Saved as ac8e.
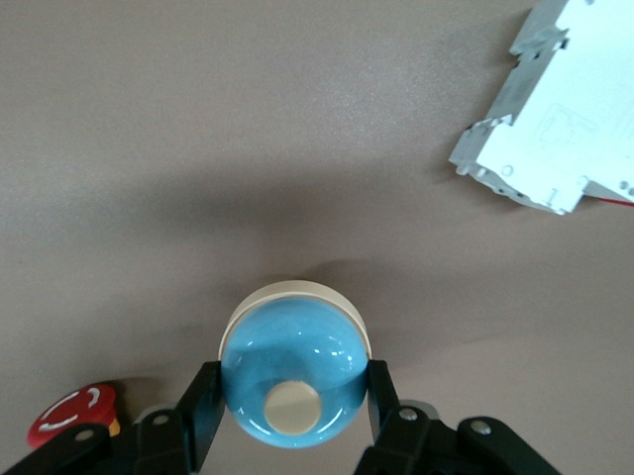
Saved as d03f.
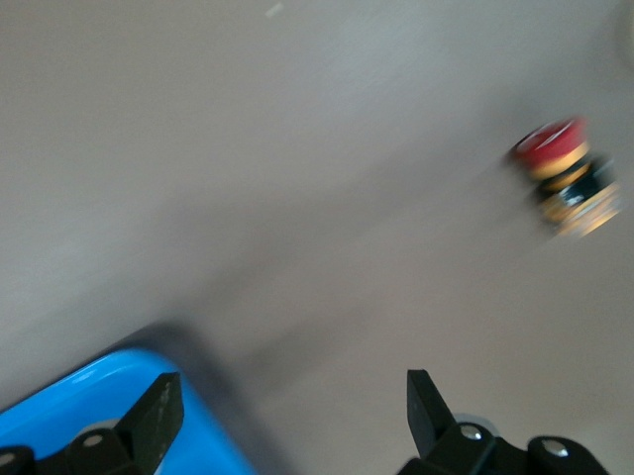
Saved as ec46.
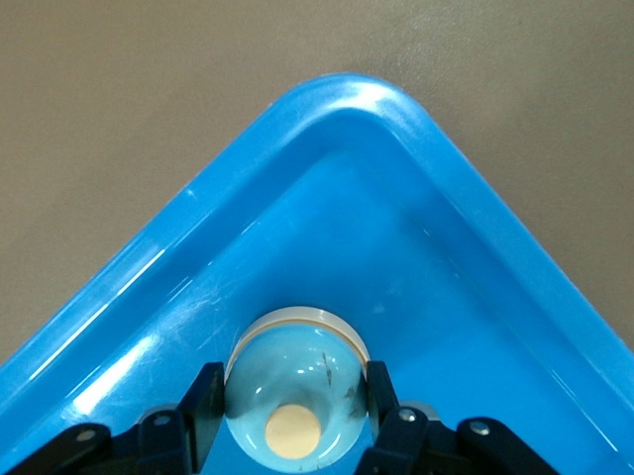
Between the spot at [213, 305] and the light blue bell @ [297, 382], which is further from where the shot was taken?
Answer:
The spot at [213, 305] lies farther out.
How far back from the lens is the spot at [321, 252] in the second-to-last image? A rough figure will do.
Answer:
The spot at [321, 252] in the second-to-last image sits about 11 inches away.
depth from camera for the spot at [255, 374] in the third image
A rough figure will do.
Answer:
Roughly 5 inches from the viewpoint.
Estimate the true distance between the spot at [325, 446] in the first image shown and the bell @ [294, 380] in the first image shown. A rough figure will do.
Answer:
Close to 4 inches.
